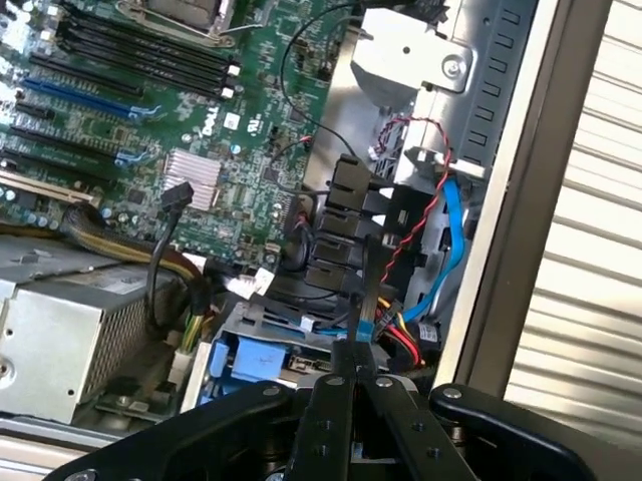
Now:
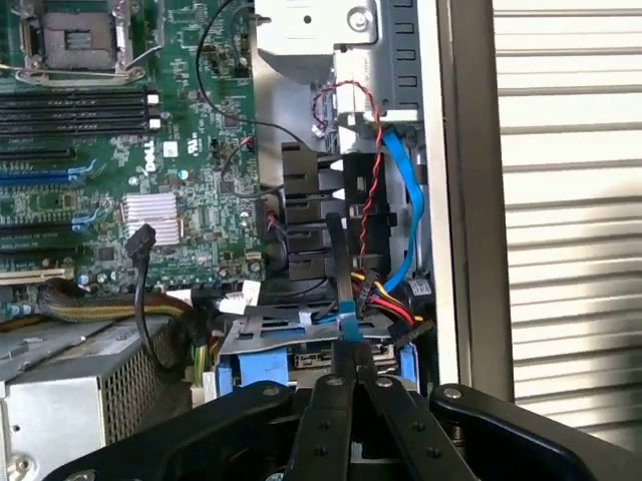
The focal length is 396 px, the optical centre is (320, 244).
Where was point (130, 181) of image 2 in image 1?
[183, 138]
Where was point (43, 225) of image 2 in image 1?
[88, 149]
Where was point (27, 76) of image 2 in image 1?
[126, 9]
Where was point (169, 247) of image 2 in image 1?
[196, 211]
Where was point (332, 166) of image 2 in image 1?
[381, 191]
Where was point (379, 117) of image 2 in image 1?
[449, 163]
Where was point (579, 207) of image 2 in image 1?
[587, 310]
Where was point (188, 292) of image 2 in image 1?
[203, 259]
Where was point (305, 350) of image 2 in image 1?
[300, 354]
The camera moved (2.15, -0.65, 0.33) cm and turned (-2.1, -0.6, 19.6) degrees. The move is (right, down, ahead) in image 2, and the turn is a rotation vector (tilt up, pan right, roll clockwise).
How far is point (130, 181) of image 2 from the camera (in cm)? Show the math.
Same point in image 1: (183, 138)
Lens distortion: small
With the camera's turn undone = (183, 138) rotated by (2.1, 0.6, -19.6) degrees = (156, 175)
Shift in x = 156 - 130 = 26 px
Pixels from centre = 156 - 320 = -164 px
Depth = (focal length × move right - pixels from centre × move ahead) / shift = (396 × 2.15 - (-164) × 0.33) / 26 = (851.4 - (-54.12)) / 26 = 905.52 / 26 = 34.8 cm
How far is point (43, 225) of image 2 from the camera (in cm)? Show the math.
Same point in image 1: (88, 149)
Lens distortion: small
With the camera's turn undone = (88, 149) rotated by (2.1, 0.6, -19.6) degrees = (71, 217)
Shift in x = 71 - 43 = 28 px
Pixels from centre = 71 - 320 = -249 px
Depth = (focal length × move right - pixels from centre × move ahead) / shift = (396 × 2.15 - (-249) × 0.33) / 28 = (851.4 - (-82.17)) / 28 = 933.57 / 28 = 33.3 cm
